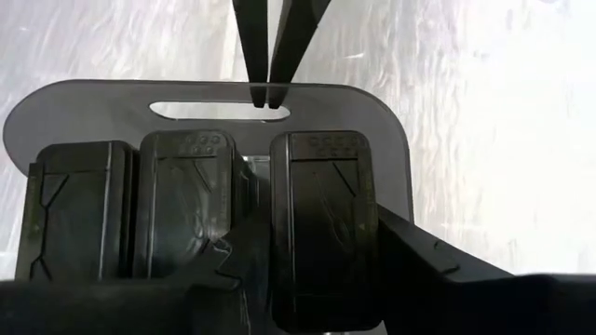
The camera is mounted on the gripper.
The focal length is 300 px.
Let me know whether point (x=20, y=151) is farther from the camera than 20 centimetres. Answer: no
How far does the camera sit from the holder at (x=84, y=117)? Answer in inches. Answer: 4.4 inches
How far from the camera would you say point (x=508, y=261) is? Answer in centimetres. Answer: 18.3 centimetres
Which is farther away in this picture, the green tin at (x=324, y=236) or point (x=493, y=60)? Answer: point (x=493, y=60)
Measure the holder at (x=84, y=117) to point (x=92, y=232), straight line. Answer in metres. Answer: 0.047 metres
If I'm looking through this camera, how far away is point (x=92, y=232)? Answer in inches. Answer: 3.6 inches
